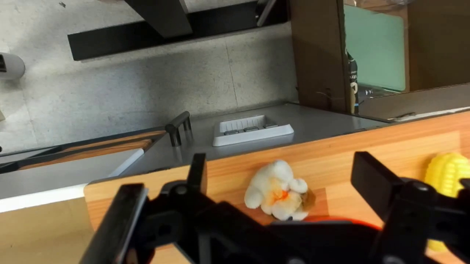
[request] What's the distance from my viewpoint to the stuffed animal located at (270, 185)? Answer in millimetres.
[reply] About 213 mm
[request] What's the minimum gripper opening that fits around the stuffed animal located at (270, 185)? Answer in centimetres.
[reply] About 4.4 cm
